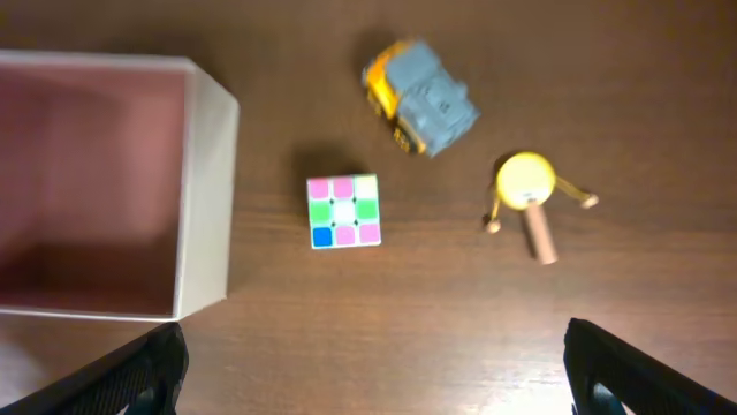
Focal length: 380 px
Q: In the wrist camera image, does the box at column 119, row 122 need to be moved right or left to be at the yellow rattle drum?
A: right
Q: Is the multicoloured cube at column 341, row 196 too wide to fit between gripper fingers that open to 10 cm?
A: no
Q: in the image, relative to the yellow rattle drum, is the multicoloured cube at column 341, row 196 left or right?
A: left
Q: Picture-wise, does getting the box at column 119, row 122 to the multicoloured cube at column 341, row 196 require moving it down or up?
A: down
